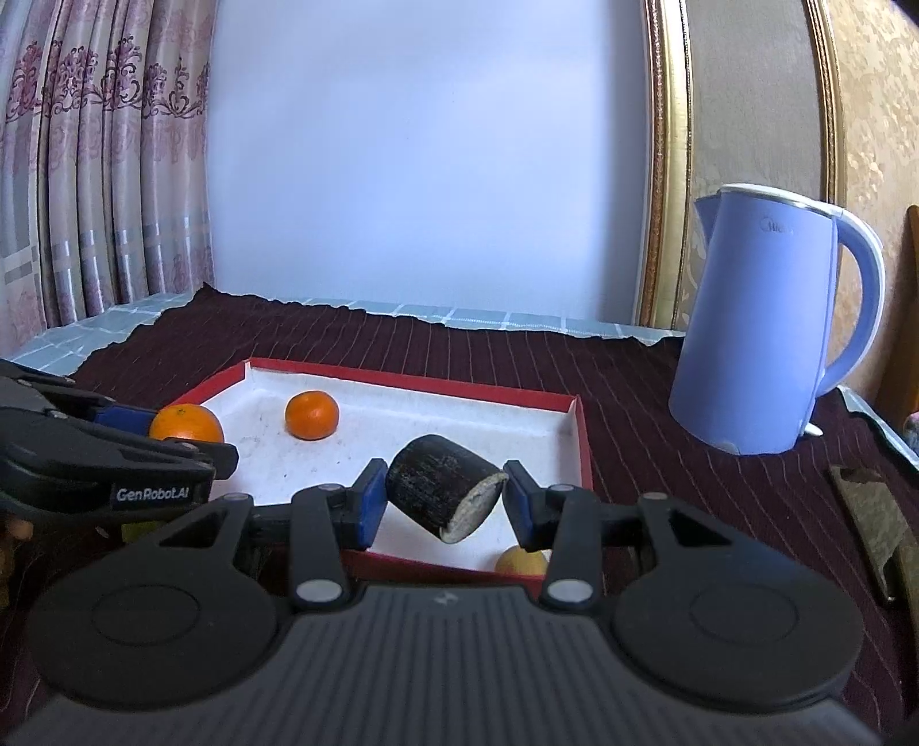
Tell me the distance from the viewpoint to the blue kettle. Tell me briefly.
Looks like 279 mm.
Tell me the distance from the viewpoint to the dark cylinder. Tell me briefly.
Looks like 121 mm.
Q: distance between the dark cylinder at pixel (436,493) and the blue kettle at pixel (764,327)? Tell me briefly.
It comes to 315 mm.
